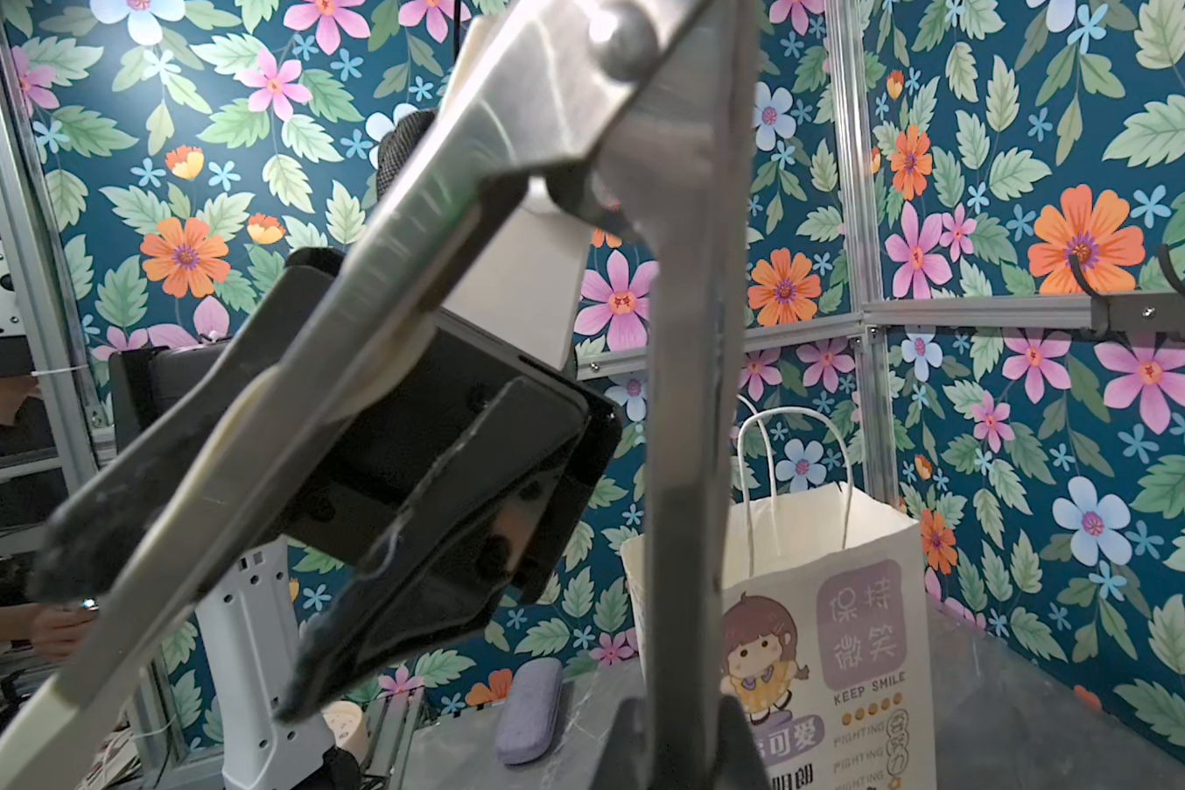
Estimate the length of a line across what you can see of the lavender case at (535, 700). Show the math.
Actual size ≈ 12.8 cm
Endpoints: (516, 767), (548, 657)
Size in pixels = √((548 - 516)² + (767 - 657)²) = 115 px
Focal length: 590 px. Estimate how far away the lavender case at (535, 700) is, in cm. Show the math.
Distance from the camera = focal length × actual size / size in pixels = 590 × 12.8 / 115 = 65.7 cm
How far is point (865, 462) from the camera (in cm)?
94.5
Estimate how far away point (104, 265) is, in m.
0.664
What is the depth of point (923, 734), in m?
0.475
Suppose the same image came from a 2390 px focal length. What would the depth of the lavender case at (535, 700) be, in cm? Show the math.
Distance from the camera = focal length × actual size / size in pixels = 2390 × 12.8 / 115 = 266.0 cm
